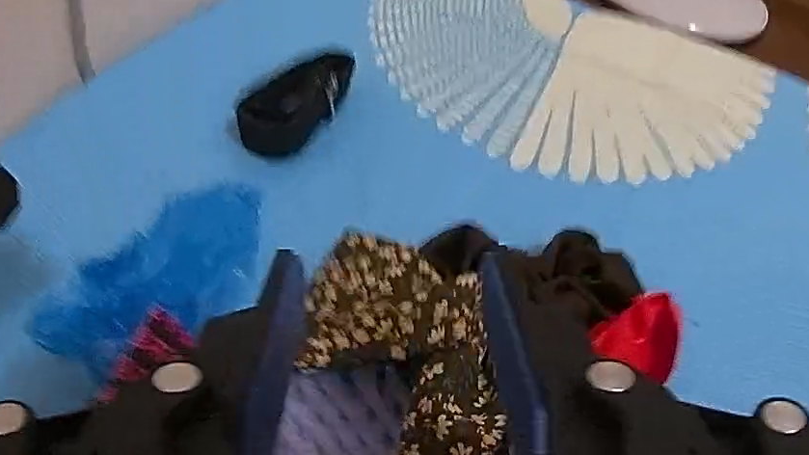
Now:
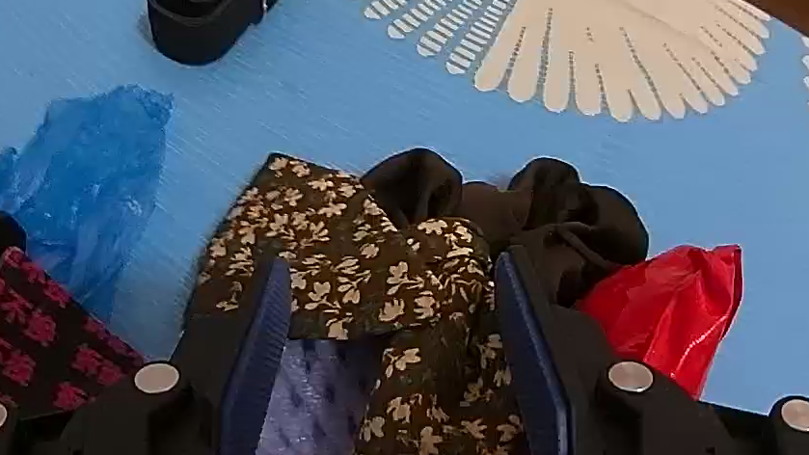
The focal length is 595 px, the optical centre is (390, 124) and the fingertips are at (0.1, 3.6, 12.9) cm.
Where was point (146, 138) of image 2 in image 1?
[244, 221]
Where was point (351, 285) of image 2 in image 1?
[407, 321]
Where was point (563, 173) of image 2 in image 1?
[584, 241]
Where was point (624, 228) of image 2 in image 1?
[622, 284]
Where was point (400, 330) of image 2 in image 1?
[438, 350]
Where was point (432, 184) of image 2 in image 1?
[472, 250]
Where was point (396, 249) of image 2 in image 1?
[440, 292]
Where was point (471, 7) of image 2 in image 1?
[506, 97]
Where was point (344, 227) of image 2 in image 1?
[404, 283]
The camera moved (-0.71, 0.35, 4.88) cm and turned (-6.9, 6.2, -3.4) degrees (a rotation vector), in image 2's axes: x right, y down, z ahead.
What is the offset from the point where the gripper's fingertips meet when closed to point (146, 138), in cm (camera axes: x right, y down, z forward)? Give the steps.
In image 1: (244, 221)
Lens distortion: too large to triangulate
Estimated depth ~ 17.3 cm
Right of the camera ~ -7.6 cm
Down from the camera ~ 0.4 cm
Offset = (right, down, depth) - fingertips = (-7.6, 0.4, 17.3) - (0.1, 3.6, 12.9) = (-7.7, -3.2, 4.4) cm
Is that point where the fingertips would close? no
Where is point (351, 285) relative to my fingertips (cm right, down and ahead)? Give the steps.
In image 1: (407, 321)
Lens distortion: too large to triangulate
Estimated depth ~ 13.0 cm
Right of the camera = (x - centre x) * depth / focal length = (351 - 390) * 13.0 / 595 = -0.9 cm
Down from the camera = (y - centre y) * depth / focal length = (285 - 124) * 13.0 / 595 = 3.5 cm
Offset = (right, down, depth) - fingertips = (-0.9, 3.5, 13.0) - (0.1, 3.6, 12.9) = (-1.0, -0.1, 0.1) cm
Is that point where the fingertips would close? yes
